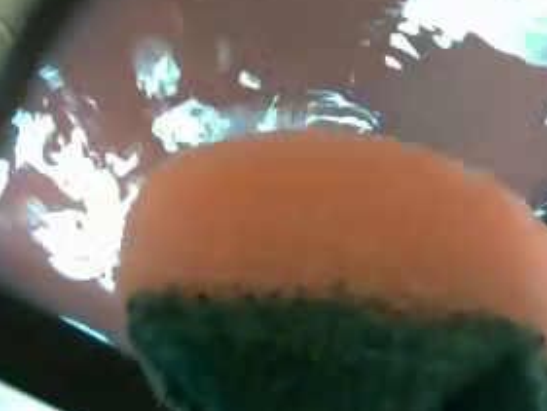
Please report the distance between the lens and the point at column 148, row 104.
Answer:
21.8cm
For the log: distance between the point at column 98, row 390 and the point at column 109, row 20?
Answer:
14.1cm
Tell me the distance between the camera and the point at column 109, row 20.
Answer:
20.5cm
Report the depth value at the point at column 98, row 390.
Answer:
25.6cm
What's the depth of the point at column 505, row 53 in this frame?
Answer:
19.6cm
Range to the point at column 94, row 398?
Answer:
25.3cm
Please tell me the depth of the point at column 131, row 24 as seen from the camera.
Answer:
20.5cm
